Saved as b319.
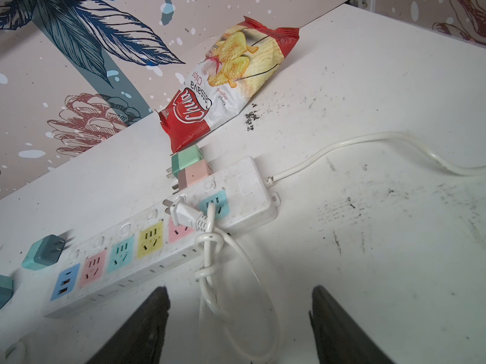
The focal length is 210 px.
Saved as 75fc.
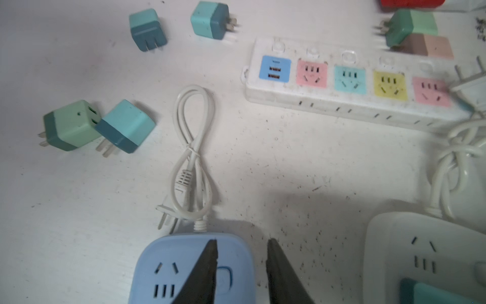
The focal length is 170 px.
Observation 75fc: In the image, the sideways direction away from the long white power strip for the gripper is left.
